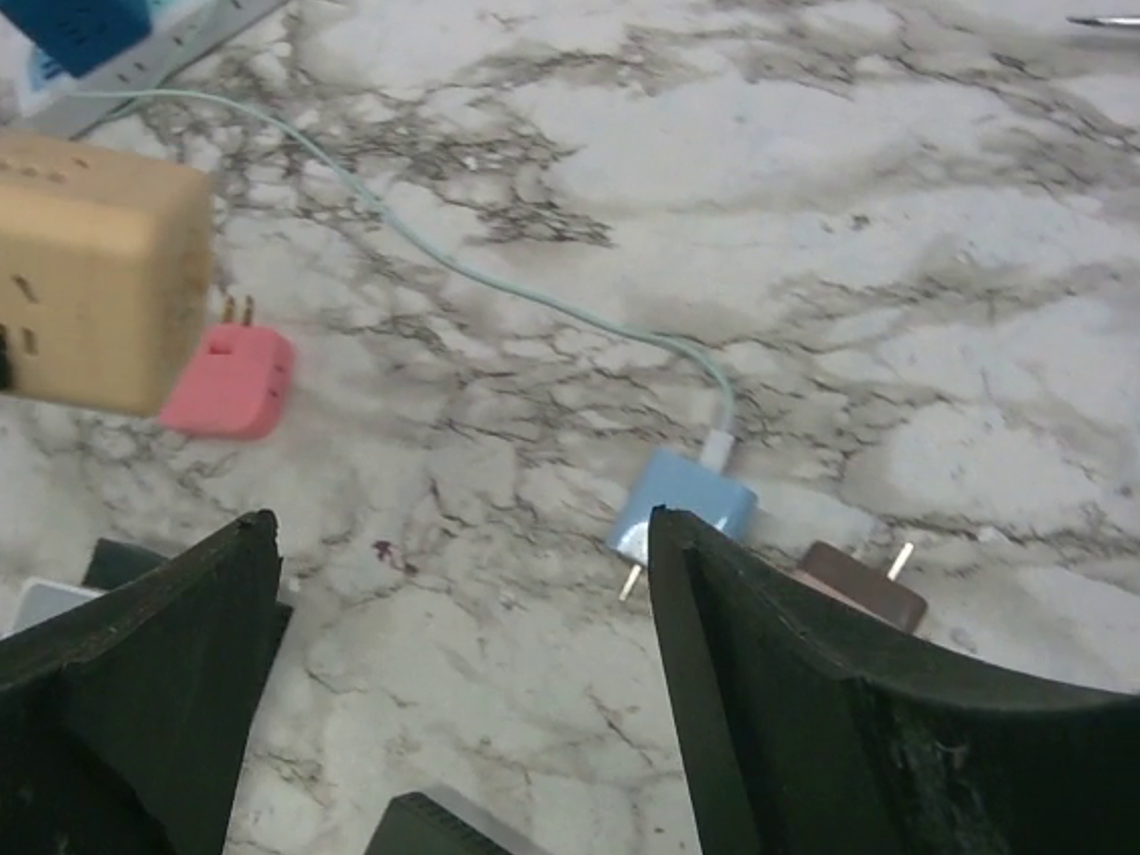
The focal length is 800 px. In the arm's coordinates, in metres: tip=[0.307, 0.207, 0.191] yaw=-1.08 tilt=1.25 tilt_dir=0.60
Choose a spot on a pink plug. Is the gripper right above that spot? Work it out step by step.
Pink plug: pixel (229, 398)
Going straight down, the gripper lands at: (627, 631)
Error right in the image ≈ -0.180 m
Error up in the image ≈ 0.115 m
Image right, in the arm's axes = (cos(yaw), sin(yaw)) = (cos(-1.08), sin(-1.08)) = (0.471, -0.882)
Image up, in the arm's axes = (-sin(yaw), cos(yaw)) = (0.882, 0.471)
Move = error right × image right + error up × image up = -0.180 × (0.471, -0.882) + 0.115 × (0.882, 0.471) = (0.017, 0.213) m
New position = tip + move = (0.307, 0.207) + (0.017, 0.213) = (0.324, 0.420) m
Distance to move = √(0.017² + 0.213²) = 0.214 m
Lined up (within 0.02 m)? 0.214 ≥ 0.02, so no
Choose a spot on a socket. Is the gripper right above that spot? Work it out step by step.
Socket: pixel (71, 248)
Going straight down, the gripper lands at: (627, 631)
Error right in the image ≈ -0.089 m
Error up in the image ≈ 0.068 m
Image right, in the arm's axes = (cos(yaw), sin(yaw)) = (cos(-1.08), sin(-1.08)) = (0.471, -0.882)
Image up, in the arm's axes = (-sin(yaw), cos(yaw)) = (0.882, 0.471)
Move = error right × image right + error up × image up = -0.089 × (0.471, -0.882) + 0.068 × (0.882, 0.471) = (0.018, 0.111) m
New position = tip + move = (0.307, 0.207) + (0.018, 0.111) = (0.325, 0.318) m
Distance to move = √(0.018² + 0.111²) = 0.112 m
Lined up (within 0.02 m)? 0.112 ≥ 0.02, so no
